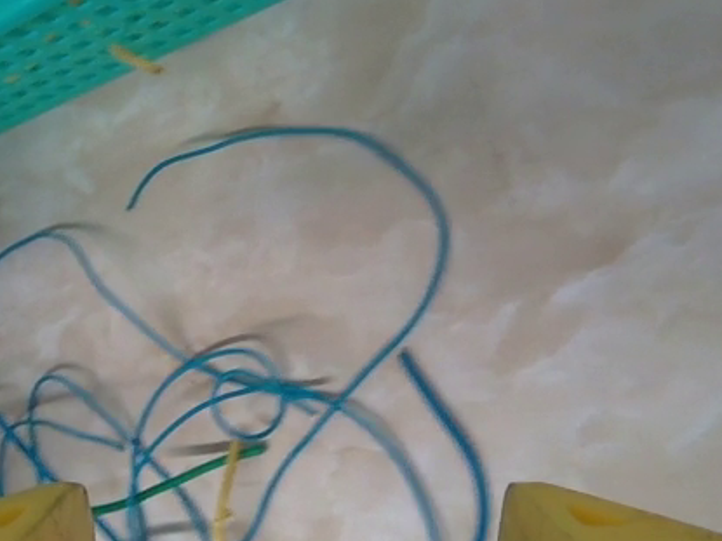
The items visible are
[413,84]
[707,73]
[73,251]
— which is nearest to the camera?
[707,73]

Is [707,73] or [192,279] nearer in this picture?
[707,73]

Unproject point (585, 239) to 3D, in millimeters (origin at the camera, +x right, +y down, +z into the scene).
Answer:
(62, -9, 196)

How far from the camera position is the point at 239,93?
24.0cm

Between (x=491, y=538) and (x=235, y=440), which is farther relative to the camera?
(x=235, y=440)

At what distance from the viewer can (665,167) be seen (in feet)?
0.626

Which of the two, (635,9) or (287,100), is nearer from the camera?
(635,9)

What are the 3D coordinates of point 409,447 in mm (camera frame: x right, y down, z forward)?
(14, 53, 209)

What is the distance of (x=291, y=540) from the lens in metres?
0.219

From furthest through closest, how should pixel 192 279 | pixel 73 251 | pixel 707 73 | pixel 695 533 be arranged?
pixel 73 251 > pixel 192 279 > pixel 707 73 > pixel 695 533

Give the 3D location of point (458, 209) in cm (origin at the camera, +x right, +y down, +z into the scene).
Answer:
(2.9, -1.8, 20.9)

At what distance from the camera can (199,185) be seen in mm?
243

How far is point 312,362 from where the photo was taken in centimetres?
22.2

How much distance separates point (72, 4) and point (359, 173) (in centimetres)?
9.8

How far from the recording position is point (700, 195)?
0.187 meters

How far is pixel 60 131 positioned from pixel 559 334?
20.7 cm

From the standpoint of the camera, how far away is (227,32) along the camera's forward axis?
24.4cm

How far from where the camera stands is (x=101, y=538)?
24.5 cm

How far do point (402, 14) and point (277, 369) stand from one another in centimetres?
12.2

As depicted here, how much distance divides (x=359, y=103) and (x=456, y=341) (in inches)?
3.25

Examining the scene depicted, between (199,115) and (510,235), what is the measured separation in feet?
0.393

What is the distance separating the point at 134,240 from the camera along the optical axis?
25.1cm

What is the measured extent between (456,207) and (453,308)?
30 mm
